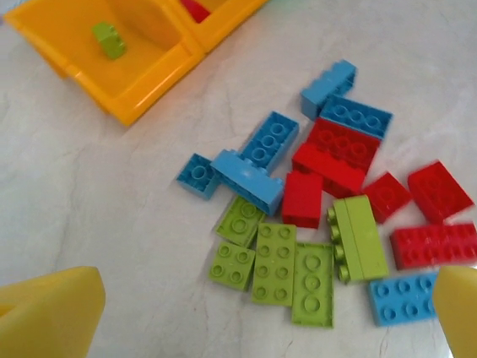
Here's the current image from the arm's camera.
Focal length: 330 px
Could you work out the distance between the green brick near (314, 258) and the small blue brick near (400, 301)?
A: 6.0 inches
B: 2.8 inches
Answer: B: 2.8 inches
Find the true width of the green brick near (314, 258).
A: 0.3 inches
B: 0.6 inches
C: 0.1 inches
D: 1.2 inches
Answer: D: 1.2 inches
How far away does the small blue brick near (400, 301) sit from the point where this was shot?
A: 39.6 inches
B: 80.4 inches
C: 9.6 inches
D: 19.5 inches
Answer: C: 9.6 inches
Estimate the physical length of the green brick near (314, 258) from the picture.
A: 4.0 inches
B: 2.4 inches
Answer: B: 2.4 inches
